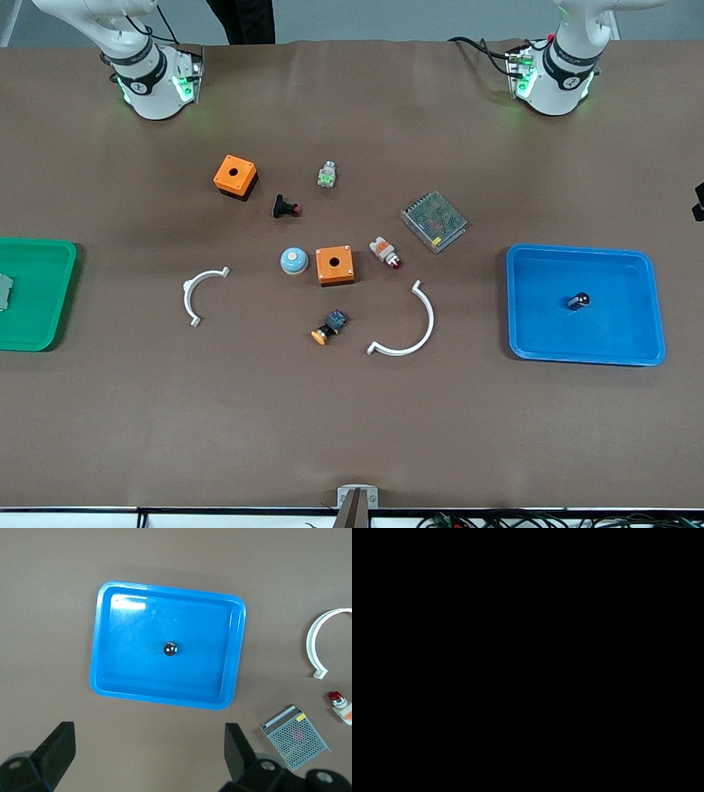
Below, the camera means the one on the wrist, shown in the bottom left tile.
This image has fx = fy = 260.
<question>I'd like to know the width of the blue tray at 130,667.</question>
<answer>0.332 metres</answer>
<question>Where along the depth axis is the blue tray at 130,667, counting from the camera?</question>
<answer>0.608 metres</answer>
